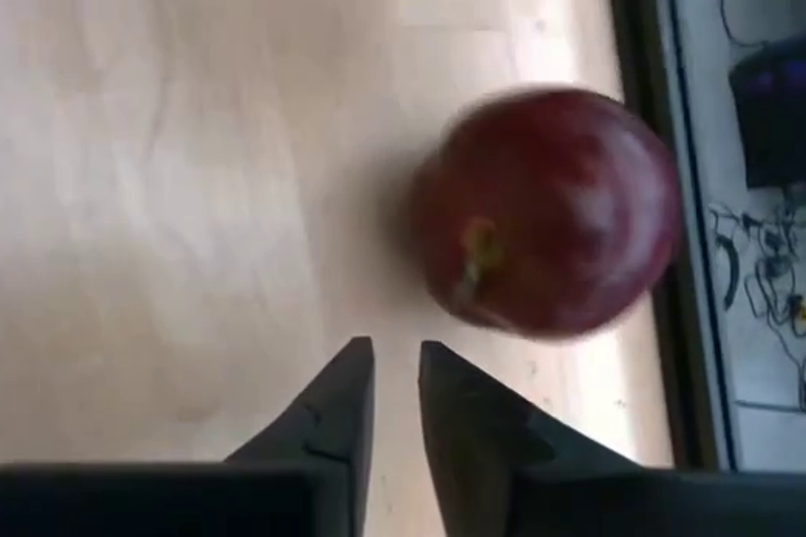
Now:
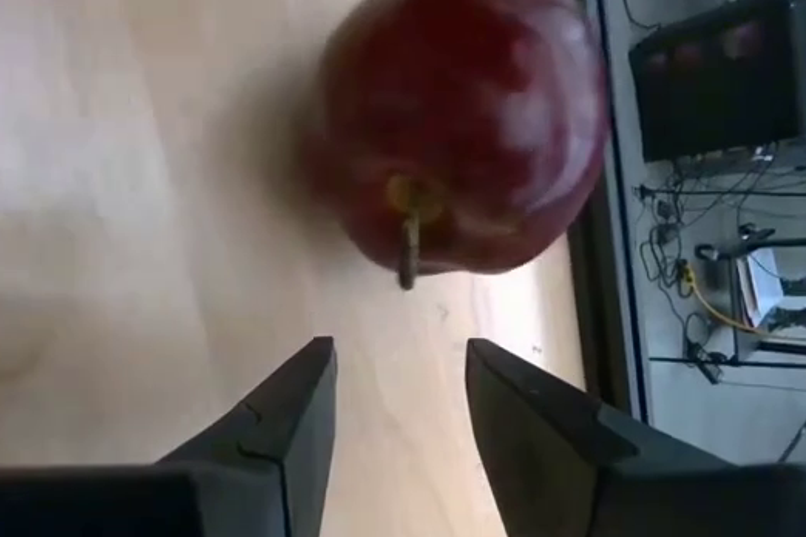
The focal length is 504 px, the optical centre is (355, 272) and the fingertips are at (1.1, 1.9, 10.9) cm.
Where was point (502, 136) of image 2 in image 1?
[575, 221]
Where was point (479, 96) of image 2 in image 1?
[555, 189]
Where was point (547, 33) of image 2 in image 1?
[610, 144]
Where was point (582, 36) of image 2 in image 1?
[641, 144]
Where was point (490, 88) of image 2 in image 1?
[564, 183]
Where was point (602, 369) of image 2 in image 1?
[689, 419]
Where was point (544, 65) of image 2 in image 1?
[609, 168]
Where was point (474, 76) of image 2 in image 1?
[551, 174]
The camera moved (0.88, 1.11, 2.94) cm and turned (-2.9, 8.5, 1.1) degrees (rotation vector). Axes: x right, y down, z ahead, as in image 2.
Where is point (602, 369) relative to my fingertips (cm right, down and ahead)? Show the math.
Same point in image 1: (689, 419)
Lens distortion: small, but the parallax is too slight for a reliable depth
Depth by eye ≈ 21.6 cm
Right of the camera = (x - centre x) × depth / focal length = (602 - 355) × 21.6 / 504 = 10.6 cm
Down from the camera = (y - centre y) × depth / focal length = (369 - 272) × 21.6 / 504 = 4.2 cm
Offset = (right, down, depth) - fingertips = (10.6, 4.2, 21.6) - (1.1, 1.9, 10.9) = (9.5, 2.3, 10.7) cm
If I closed now, would that point be between the fingertips? no
